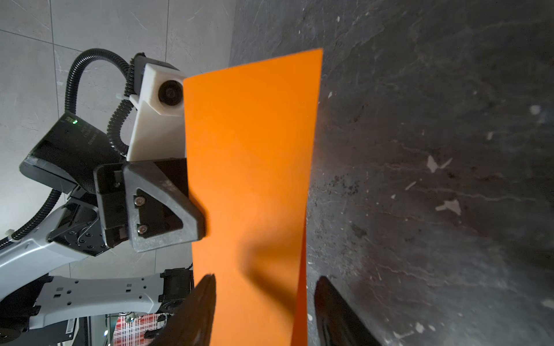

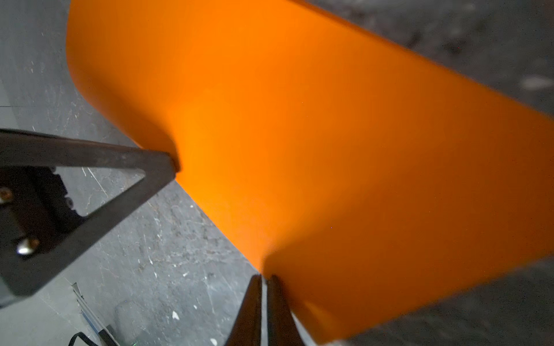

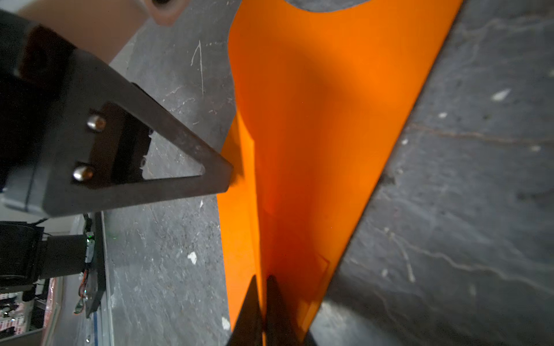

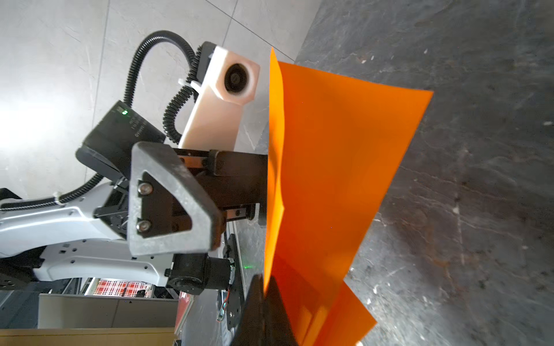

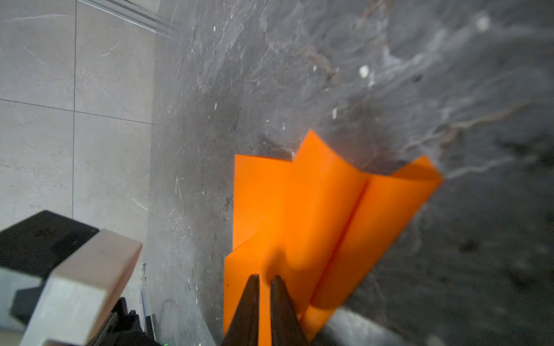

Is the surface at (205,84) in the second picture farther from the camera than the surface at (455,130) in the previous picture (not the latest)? no
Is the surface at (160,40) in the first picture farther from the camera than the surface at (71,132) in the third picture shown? yes
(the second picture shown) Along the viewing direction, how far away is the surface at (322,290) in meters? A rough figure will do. around 0.08 metres
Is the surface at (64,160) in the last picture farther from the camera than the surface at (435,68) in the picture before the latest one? yes
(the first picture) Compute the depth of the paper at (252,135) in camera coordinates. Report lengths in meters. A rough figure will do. around 0.08 metres
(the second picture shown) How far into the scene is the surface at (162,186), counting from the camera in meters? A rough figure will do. around 0.11 metres
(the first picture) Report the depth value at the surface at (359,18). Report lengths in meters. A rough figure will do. around 0.17 metres
